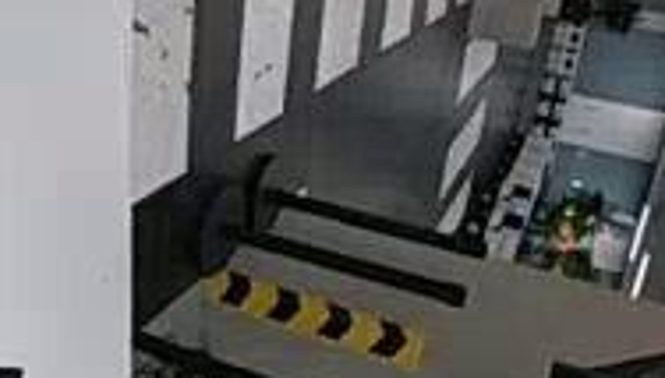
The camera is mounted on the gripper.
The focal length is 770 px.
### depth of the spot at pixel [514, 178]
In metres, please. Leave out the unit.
11.11

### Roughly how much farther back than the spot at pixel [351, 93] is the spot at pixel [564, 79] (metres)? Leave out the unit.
11.04

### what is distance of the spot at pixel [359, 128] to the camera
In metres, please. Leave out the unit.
4.10

